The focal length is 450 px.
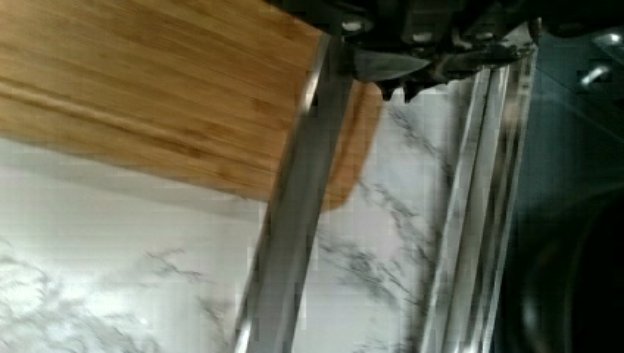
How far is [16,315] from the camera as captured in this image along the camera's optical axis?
215mm

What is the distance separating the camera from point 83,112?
0.727 feet

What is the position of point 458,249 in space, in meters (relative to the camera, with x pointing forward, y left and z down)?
(0.297, -0.091, 0.051)

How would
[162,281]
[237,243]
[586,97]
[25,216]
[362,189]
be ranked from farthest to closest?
[586,97]
[362,189]
[237,243]
[162,281]
[25,216]

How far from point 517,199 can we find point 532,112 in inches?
2.80

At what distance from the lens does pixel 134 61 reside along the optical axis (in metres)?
0.23

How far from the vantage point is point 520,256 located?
0.930 ft

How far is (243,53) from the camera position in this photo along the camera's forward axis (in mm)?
262

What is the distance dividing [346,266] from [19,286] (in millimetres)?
178

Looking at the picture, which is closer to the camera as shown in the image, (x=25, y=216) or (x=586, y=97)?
(x=25, y=216)

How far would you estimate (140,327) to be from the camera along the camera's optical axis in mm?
237

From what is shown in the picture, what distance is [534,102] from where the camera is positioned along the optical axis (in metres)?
0.34

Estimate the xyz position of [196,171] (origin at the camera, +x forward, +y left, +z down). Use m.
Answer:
(0.241, 0.065, 0.000)

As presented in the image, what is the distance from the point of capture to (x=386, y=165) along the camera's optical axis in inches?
12.55

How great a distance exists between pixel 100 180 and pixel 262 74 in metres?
0.10

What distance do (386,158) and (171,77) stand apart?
0.15m

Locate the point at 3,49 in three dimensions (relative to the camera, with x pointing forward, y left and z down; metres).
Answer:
(0.210, 0.146, -0.057)

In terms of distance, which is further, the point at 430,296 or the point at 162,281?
the point at 430,296

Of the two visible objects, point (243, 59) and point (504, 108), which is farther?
point (504, 108)

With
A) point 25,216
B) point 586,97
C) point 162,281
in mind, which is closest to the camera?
point 25,216

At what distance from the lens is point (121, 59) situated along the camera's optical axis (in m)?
0.23

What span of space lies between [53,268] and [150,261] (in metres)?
0.04
